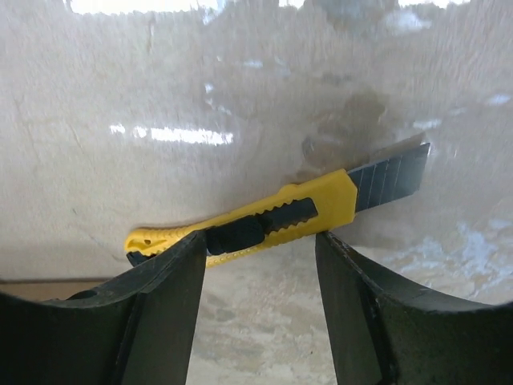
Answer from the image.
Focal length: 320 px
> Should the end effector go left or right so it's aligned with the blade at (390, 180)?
That's right.
